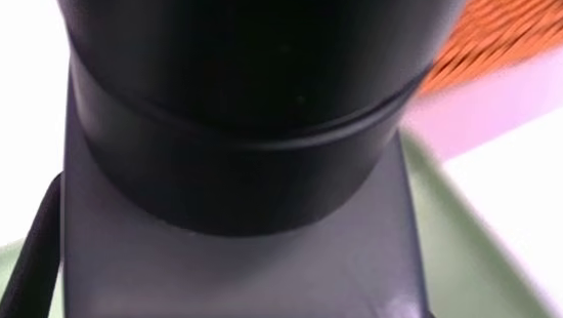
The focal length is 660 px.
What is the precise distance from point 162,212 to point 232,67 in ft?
0.11

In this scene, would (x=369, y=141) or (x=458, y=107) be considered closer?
(x=369, y=141)

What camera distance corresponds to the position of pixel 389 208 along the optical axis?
0.11m

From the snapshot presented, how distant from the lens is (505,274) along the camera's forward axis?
36.4 centimetres

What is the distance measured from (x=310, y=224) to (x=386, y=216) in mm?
12

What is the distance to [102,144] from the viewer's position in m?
0.09

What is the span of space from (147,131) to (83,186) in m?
0.02

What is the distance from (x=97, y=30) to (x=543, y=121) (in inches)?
16.17

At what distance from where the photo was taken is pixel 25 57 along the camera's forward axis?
0.35 m

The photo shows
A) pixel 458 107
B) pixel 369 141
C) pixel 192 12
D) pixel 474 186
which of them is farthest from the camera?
pixel 458 107

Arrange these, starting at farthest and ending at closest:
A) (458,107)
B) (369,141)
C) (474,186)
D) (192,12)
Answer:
(458,107)
(474,186)
(369,141)
(192,12)

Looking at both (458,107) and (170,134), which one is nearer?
(170,134)

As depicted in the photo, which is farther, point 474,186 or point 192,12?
point 474,186

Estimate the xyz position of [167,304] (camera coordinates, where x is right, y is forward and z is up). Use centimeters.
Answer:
(-1.6, 9.3, -2.1)

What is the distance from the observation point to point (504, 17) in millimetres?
471

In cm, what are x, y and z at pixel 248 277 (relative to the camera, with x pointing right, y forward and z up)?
(-0.5, 9.7, -1.7)

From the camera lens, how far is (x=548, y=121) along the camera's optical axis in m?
0.45

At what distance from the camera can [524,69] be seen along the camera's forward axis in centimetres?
46.7

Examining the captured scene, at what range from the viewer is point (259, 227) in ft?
0.32

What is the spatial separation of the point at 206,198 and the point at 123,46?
0.03 meters

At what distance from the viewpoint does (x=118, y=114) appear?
0.08 m

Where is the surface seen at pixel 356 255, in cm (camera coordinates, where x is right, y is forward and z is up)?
(1.1, 10.2, -1.5)
